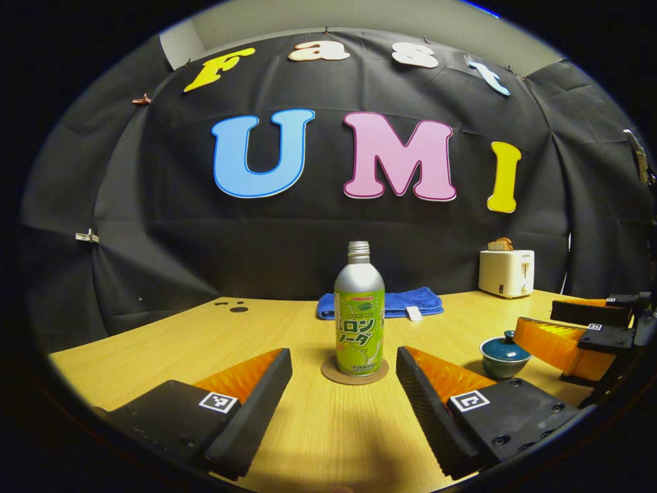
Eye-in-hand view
In camera coordinates, the surface at (490, 219) has a depth of 60.5 centimeters.
Seen from the camera, the surface at (295, 210) lies at a depth of 59.7 centimeters.
As the crow flies, the surface at (463, 218) to the surface at (295, 210) is 52.6 centimeters.
As far as I can tell, the surface at (384, 122) is 54.4 centimeters from the camera.
